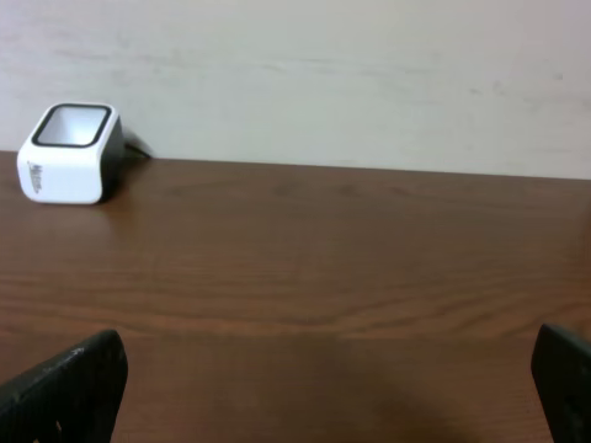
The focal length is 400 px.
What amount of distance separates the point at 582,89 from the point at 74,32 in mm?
692

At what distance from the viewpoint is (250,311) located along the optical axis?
340mm

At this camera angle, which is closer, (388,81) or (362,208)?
(362,208)

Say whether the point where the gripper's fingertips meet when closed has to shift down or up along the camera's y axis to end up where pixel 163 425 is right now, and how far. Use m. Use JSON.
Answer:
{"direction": "down", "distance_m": 0.092}

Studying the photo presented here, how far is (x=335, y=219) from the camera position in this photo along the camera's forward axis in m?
0.476

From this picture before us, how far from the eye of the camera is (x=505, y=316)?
34.2 cm

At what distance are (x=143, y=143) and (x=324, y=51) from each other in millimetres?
289

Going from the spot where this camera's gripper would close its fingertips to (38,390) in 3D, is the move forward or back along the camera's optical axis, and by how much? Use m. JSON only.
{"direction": "back", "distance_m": 0.025}

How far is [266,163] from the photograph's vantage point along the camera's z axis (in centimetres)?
60.6

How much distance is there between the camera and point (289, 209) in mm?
489

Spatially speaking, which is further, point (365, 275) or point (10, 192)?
point (10, 192)

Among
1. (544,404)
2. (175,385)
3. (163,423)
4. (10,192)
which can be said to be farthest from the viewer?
(10,192)

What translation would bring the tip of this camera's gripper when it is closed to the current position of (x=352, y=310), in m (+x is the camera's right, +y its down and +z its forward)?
(0.044, 0.043, 0.250)

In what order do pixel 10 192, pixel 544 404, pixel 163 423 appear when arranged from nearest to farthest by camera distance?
pixel 544 404 → pixel 163 423 → pixel 10 192

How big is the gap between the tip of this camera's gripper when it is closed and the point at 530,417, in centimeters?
24.7

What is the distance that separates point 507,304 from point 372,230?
16.2 cm

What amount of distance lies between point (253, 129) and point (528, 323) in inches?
16.63

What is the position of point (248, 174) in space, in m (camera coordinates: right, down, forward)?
(-0.065, -0.067, 0.570)

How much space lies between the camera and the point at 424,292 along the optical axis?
369 mm

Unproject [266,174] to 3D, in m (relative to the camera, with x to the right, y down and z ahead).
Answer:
(-0.040, -0.067, 0.572)

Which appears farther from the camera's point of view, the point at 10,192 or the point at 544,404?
the point at 10,192

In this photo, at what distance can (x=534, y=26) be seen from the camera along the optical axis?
1.645 ft

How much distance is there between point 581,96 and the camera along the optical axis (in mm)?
545

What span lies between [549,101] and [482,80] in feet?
0.363

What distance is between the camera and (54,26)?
515 mm

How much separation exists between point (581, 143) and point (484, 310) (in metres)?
0.409

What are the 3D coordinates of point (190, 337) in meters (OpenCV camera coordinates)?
(-0.080, 0.090, 0.314)
